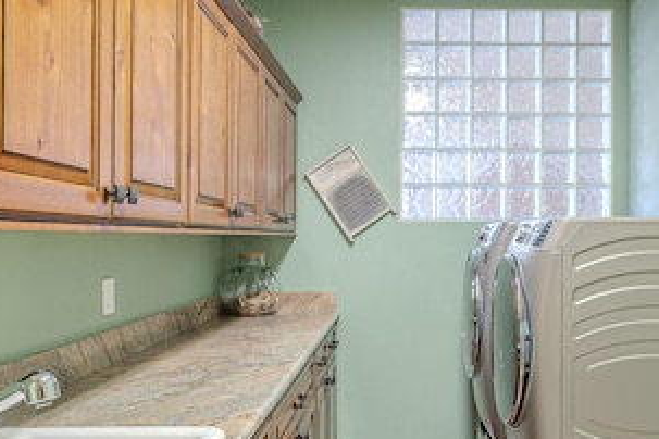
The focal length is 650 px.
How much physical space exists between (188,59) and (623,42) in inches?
102

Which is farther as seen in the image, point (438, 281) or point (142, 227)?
point (438, 281)

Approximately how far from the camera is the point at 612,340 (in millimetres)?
1885

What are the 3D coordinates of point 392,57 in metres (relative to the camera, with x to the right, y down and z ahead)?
(0.36, -0.88, 3.55)

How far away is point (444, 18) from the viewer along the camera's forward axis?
3563 millimetres

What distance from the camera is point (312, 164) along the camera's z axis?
11.8 feet

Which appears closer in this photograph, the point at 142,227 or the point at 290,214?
the point at 142,227

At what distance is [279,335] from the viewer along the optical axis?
263cm

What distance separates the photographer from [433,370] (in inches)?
136

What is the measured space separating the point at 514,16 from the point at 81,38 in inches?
111

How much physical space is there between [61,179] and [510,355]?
1.57 metres

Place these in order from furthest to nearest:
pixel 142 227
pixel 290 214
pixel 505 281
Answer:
1. pixel 290 214
2. pixel 505 281
3. pixel 142 227

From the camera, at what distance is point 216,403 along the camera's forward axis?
1589 millimetres

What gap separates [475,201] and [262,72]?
1429 millimetres

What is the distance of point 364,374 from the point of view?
353 cm

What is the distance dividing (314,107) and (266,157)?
880 mm

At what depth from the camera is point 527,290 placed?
2040mm

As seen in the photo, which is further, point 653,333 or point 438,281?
point 438,281

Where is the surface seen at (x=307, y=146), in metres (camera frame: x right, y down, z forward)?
(-0.10, -0.40, 3.62)

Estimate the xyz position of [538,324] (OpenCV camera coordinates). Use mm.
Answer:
(653, 329, 1944)

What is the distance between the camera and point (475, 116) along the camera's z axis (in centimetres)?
355

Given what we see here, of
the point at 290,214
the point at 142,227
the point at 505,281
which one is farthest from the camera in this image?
the point at 290,214

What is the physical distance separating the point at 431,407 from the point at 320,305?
823 millimetres
